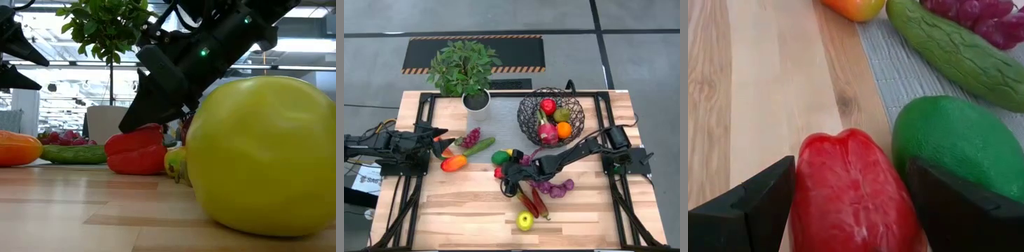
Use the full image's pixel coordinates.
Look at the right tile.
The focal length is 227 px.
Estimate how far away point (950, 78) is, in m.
0.20
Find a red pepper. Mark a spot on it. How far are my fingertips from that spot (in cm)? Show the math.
Where the fingertips would meet: at (850, 165), depth ≈ 10.9 cm
Red pepper: at (852, 192), depth ≈ 9.6 cm
Ahead = object depth - fingertip depth = 9.6 - 10.9 = -1.3 cm
Right of the fingertips ≈ 0.0 cm
Down from the fingertips ≈ 0.9 cm
Distance = sqrt(ahead^2 + right^2 + down^2) = sqrt((-1.3)^2 + 0.0^2 + 0.9^2) = 1.6 cm
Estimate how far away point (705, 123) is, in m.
0.17
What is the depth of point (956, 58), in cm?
19.5
